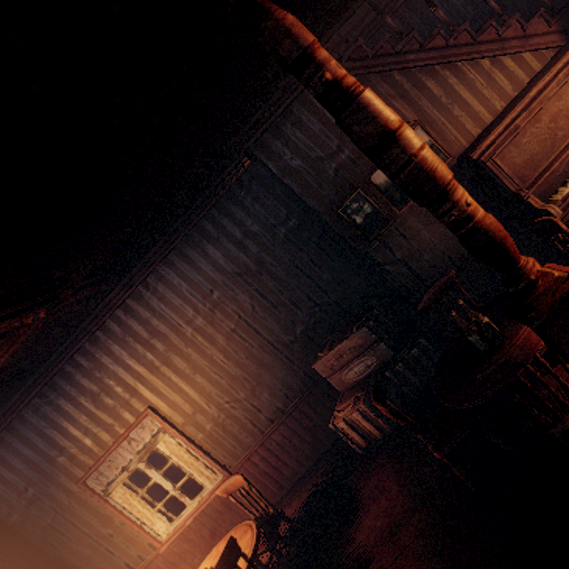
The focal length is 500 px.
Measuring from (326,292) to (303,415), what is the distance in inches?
76.0

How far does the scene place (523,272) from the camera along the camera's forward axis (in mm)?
2405

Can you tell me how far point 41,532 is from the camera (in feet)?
27.0

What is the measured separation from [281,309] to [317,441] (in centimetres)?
214

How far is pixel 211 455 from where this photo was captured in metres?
7.94

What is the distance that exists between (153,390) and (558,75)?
22.5 ft

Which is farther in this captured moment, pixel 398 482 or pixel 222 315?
pixel 222 315

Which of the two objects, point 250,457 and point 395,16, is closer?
point 395,16

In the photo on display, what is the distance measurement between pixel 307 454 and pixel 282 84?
541 centimetres

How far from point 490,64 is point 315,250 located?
3.43 meters

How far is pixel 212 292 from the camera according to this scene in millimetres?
7563

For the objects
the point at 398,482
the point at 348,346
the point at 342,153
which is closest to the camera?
the point at 398,482

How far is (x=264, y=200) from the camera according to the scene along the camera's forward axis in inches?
288

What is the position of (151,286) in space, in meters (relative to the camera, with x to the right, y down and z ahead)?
(-1.87, 0.00, 7.57)

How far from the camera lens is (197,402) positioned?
7837 millimetres

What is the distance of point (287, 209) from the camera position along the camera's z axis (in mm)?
7331

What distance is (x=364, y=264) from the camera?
7.43 metres

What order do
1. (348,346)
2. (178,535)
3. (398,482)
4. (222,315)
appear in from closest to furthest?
1. (398,482)
2. (348,346)
3. (222,315)
4. (178,535)

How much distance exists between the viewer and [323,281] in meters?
7.49

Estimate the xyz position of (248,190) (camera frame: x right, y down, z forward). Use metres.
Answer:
(-0.49, -1.38, 7.31)

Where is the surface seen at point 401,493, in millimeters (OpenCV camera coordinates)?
(1273, 2219, 5350)

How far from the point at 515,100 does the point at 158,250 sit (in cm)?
517
